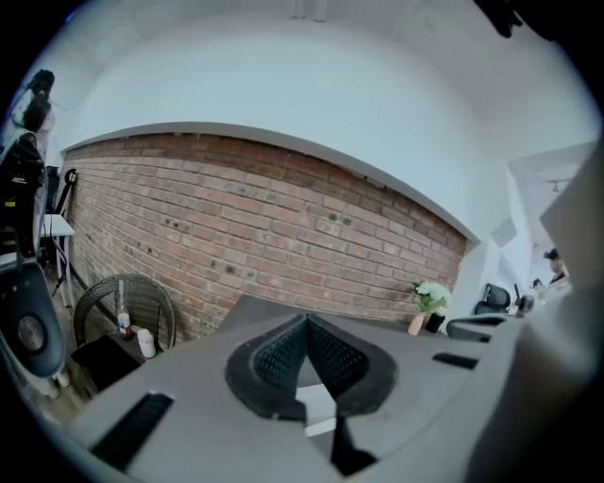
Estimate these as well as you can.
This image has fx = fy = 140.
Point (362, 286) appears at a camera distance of 0.663 meters.
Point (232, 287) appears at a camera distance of 0.601 meters.
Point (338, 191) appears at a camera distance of 0.623 meters.
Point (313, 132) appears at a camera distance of 0.456 meters.
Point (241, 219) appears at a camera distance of 0.590 meters.
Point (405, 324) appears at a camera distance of 0.649 meters.
